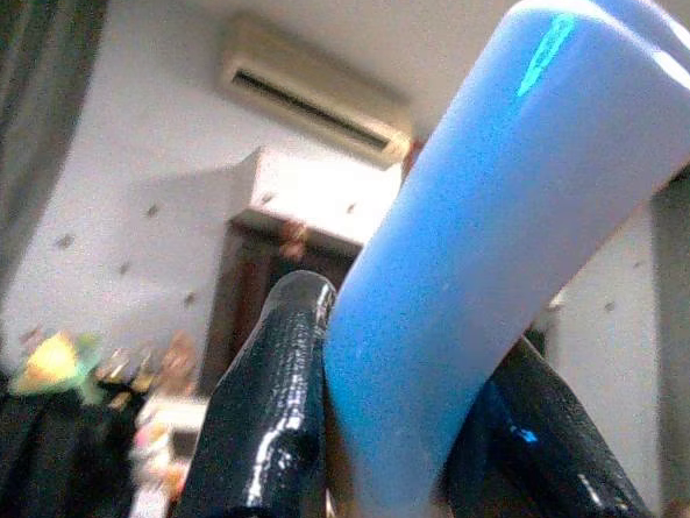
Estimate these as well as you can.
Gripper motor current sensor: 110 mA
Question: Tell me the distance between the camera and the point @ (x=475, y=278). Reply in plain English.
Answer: Somewhere near 60 mm.

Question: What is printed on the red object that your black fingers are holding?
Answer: It's blue and white, not red.

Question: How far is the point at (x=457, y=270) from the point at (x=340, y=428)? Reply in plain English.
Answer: I get 29 mm.

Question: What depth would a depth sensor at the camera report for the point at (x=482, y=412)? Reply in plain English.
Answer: Looks like 61 mm.

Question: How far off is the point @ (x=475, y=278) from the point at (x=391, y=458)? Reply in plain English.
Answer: My estimate is 29 mm.

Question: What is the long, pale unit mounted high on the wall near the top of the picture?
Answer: An air conditioner

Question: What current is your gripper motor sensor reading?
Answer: My gripper motor current sensor reads 110 mA.

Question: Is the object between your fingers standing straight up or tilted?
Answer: Tilted

